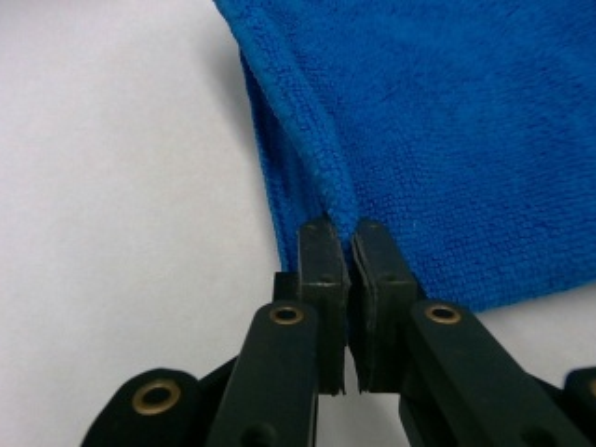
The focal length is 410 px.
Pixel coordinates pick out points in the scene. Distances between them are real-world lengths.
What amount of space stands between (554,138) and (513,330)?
0.058 meters

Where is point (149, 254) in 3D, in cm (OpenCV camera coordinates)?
(-4.8, 1.0, 13.1)

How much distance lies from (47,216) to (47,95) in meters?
0.060

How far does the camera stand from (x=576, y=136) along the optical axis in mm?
117

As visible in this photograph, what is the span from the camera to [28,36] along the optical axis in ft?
0.610

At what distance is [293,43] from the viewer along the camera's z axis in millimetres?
153

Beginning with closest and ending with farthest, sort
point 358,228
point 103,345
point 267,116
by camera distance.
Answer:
point 358,228, point 103,345, point 267,116

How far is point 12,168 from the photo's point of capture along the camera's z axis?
5.93 inches

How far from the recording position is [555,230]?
100mm

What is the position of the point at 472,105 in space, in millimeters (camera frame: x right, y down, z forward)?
(57, -39, 131)

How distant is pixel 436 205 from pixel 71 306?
0.369ft

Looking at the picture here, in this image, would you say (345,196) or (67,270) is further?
(67,270)

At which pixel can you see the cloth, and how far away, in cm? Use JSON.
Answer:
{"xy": [505, 140], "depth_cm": 12.0}

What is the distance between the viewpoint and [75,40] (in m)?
0.183

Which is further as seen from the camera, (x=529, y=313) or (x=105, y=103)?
(x=105, y=103)

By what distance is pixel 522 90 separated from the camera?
13.2 centimetres

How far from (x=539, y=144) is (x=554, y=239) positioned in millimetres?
33

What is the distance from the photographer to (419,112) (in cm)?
13.0
